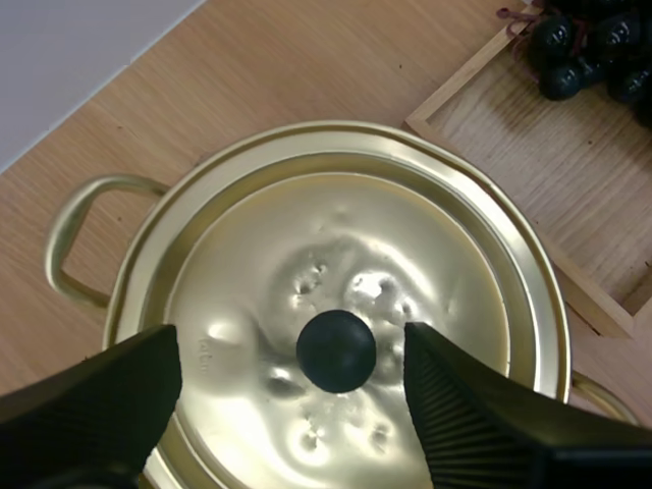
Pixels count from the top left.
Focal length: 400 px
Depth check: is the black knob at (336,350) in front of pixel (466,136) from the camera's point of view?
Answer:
yes
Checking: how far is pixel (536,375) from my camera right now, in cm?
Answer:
Pixel (536,375) appears at a camera distance of 14.5 cm.
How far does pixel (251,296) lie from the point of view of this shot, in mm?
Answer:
Measured from the camera, pixel (251,296) is 149 mm away.
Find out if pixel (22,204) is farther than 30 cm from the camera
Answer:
no
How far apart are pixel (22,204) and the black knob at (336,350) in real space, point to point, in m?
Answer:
The estimated distance from the black knob at (336,350) to pixel (22,204) is 0.216 m.
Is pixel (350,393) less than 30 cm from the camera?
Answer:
yes
